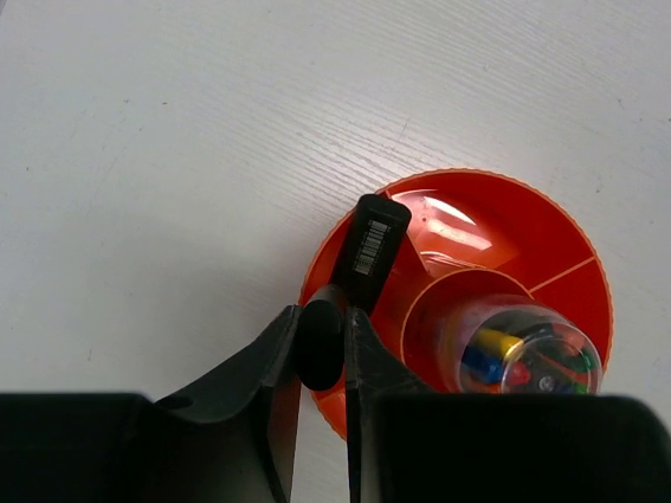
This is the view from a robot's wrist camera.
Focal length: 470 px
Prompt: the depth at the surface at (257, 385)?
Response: 8.3 centimeters

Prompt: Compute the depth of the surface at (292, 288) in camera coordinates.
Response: 30.6 centimeters

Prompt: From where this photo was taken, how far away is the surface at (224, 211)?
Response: 30.4 centimeters

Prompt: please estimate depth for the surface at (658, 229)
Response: 30.9 centimeters

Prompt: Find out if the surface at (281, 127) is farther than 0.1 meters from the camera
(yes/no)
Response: yes

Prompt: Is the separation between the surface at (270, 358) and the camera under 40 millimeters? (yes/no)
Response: no

